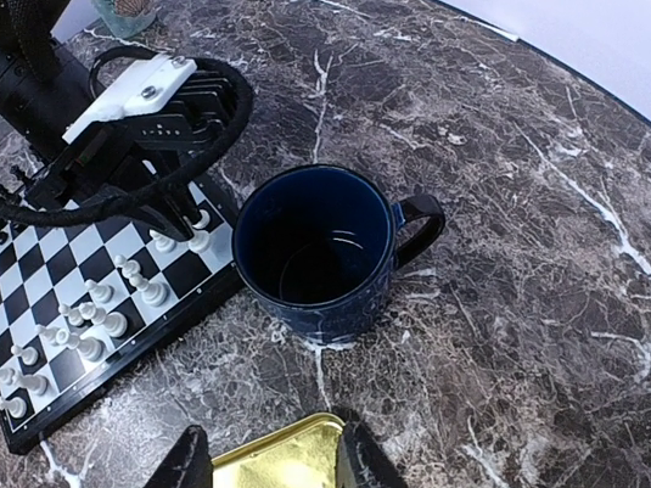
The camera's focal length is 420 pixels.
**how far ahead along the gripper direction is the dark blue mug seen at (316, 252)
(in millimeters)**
The dark blue mug seen at (316, 252): 202 millimeters.

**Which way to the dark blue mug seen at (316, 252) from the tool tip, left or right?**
Should be right.

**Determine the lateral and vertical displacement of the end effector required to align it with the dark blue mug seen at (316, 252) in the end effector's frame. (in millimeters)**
In gripper coordinates, pointing the fingers straight at the dark blue mug seen at (316, 252) calls for a shift of 31 millimeters right and 55 millimeters down.

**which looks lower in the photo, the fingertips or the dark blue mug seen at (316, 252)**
The fingertips are lower in the photo.

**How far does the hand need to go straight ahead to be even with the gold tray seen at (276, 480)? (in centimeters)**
The gold tray seen at (276, 480) is 8.0 centimeters ahead.

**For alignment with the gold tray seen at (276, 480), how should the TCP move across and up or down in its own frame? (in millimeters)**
The sideways and vertical offset from the gripper's axis to the gold tray seen at (276, 480) is 2 millimeters right and 154 millimeters down.

